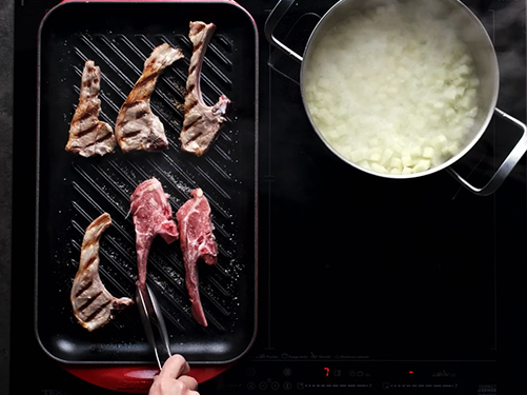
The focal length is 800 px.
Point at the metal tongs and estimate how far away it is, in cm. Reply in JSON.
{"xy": [157, 320], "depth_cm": 91.8}
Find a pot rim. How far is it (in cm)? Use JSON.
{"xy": [470, 18], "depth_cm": 86.0}
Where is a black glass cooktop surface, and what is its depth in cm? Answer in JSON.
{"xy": [335, 261], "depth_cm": 94.3}
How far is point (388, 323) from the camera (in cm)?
94.3
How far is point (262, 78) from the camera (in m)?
0.941
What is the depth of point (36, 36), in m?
0.942
